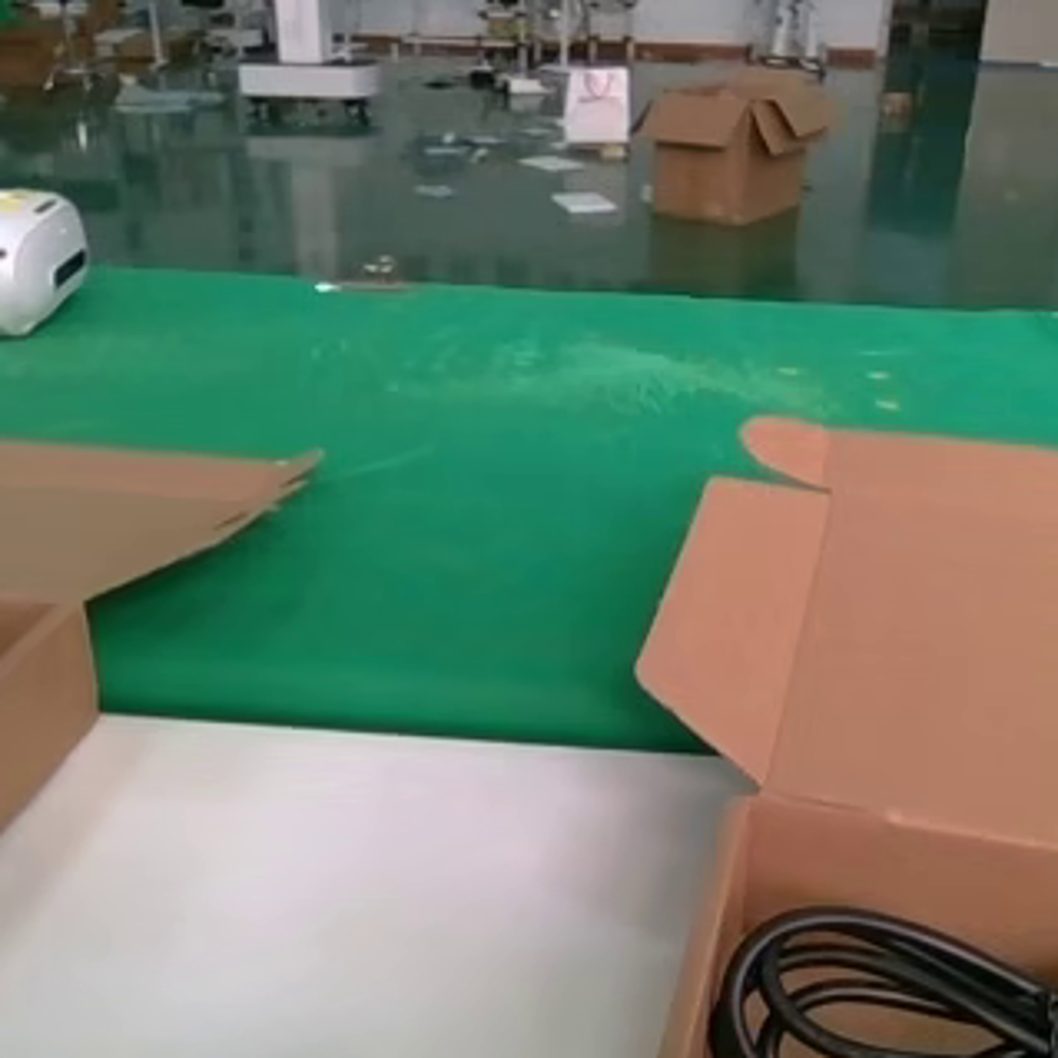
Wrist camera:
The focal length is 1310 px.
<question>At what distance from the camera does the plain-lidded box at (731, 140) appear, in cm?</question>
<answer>The plain-lidded box at (731, 140) sits about 446.2cm away.</answer>
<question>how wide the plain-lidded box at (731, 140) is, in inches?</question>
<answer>About 26.1in across.</answer>
